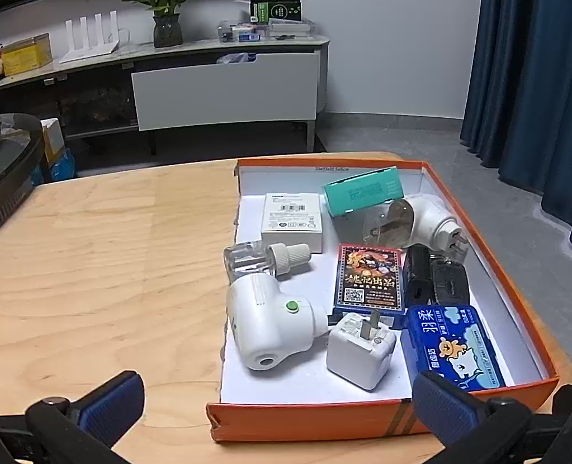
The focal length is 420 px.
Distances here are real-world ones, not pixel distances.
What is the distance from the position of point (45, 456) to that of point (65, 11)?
1.829 meters

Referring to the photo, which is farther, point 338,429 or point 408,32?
point 408,32

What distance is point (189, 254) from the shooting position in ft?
1.344

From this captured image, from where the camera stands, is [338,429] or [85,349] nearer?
[338,429]

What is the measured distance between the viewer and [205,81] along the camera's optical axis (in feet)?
4.113

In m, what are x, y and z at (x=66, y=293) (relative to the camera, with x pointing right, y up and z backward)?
(-0.210, -0.054, -0.358)

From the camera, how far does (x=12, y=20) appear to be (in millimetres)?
1343

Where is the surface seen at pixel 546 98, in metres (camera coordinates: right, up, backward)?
(0.918, 0.501, -1.223)

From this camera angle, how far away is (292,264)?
375 millimetres

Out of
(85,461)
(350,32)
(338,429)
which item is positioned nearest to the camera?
(85,461)

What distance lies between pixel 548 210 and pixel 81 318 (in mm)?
1450

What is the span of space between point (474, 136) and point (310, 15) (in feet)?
2.812

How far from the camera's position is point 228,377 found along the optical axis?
28.2 cm

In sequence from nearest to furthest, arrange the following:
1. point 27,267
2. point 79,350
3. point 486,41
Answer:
point 79,350, point 27,267, point 486,41

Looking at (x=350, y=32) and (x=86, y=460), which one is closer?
(x=86, y=460)

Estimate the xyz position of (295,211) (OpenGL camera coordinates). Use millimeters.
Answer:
(9, 20, -420)

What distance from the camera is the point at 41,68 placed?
1.310 m

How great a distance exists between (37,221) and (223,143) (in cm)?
122.5

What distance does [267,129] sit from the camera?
1.751 meters

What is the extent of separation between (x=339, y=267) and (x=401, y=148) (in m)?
1.445

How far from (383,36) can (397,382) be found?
66.06 inches

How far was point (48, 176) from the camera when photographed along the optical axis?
0.757m

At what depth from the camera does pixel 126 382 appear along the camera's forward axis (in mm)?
114
